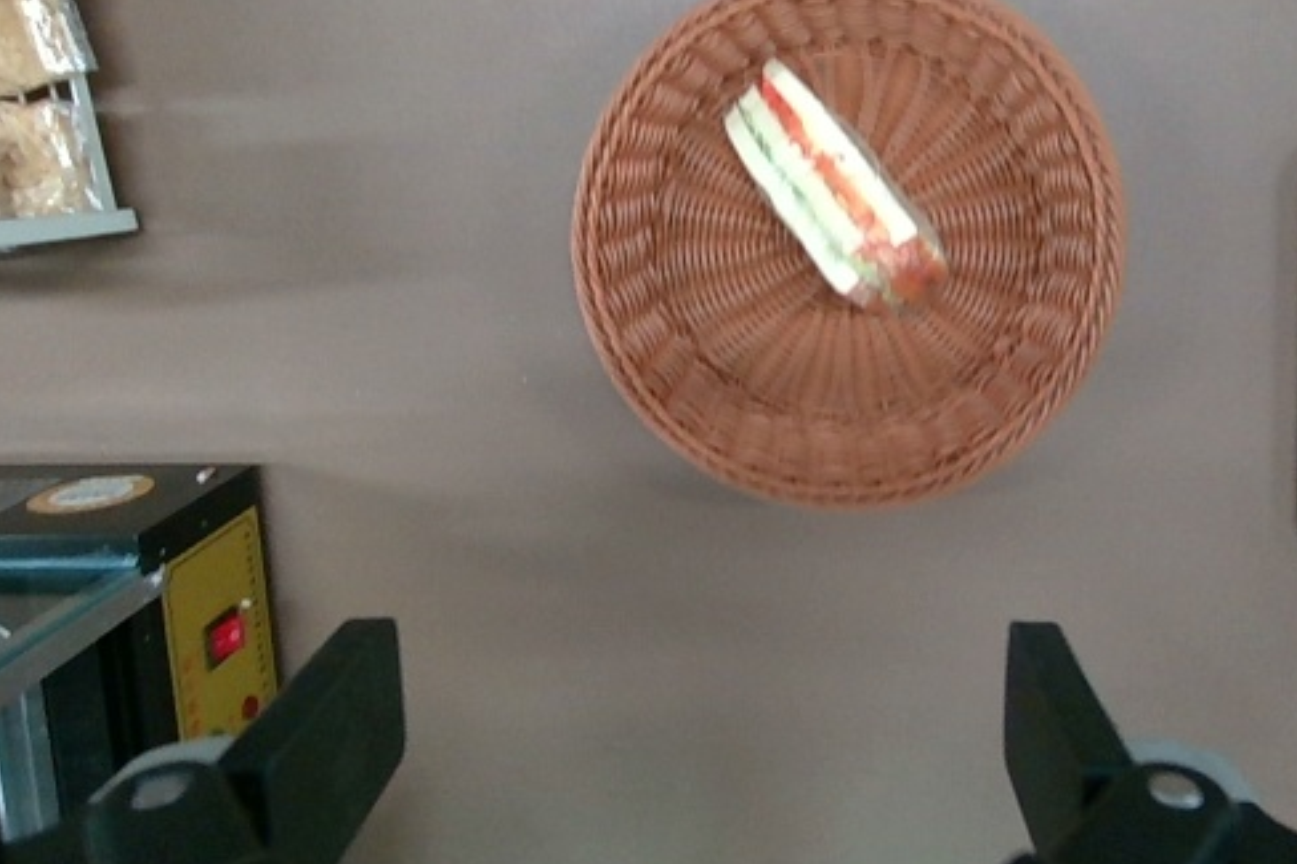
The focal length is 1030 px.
Which is the more distant of the round reddish-brown basket and the sandwich? Answer: the round reddish-brown basket
Determine the physical width of the sandwich. No need to be exact. Answer: 5 cm
What is the distance between the sandwich @ (835, 182) and the round reddish-brown basket @ (652, 267), measured point to point? No need to be exact. Answer: 14 cm
